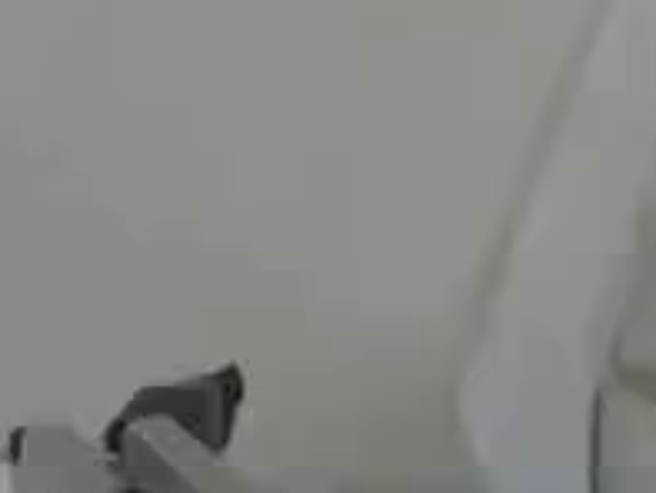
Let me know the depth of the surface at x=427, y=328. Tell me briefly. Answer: Around 0.738 m.
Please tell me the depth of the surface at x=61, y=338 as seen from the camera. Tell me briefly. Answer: Close to 0.725 m.
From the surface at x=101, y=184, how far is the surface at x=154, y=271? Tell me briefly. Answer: It comes to 0.066 m.
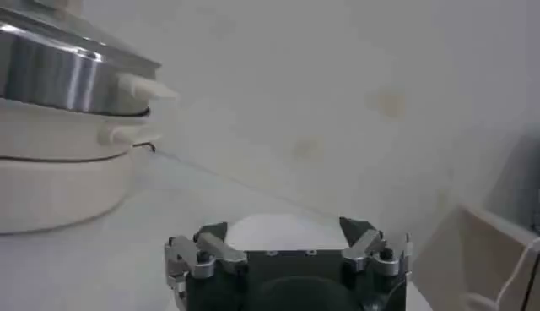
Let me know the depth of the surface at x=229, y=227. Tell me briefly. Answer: Around 0.470 m.
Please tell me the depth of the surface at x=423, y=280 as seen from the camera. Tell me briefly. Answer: Close to 0.726 m.
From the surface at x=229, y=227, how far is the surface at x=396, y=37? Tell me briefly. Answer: It comes to 0.553 m.
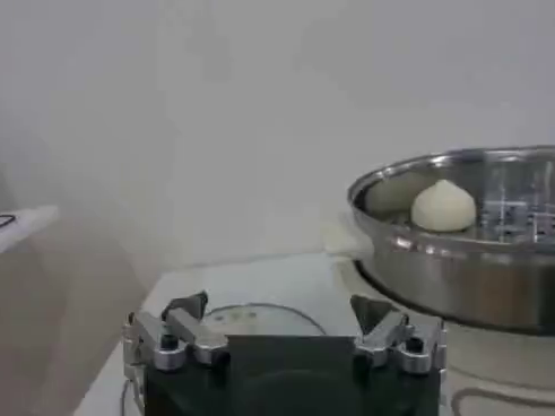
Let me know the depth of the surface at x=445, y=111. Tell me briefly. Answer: Around 0.681 m.
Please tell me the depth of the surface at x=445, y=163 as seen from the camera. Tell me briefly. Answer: Close to 0.495 m.
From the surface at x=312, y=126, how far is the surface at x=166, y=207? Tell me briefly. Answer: It comes to 0.347 m.
